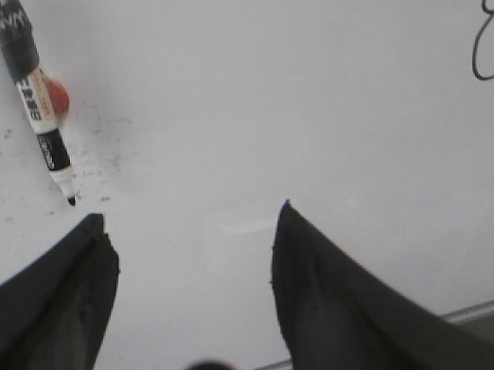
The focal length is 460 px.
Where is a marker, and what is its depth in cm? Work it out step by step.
Pixel: (11, 25)
Endpoints: (1, 0), (73, 188)
Apparent size = √((73 - 1)² + (188 - 0)²) = 201 px
Actual size ≈ 12.3 cm
Distance = focal length · actual size / apparent size = 460 · 12.3 / 201 = 28.1 cm
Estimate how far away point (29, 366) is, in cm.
6.9
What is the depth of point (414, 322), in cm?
7.1
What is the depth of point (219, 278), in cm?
38.5
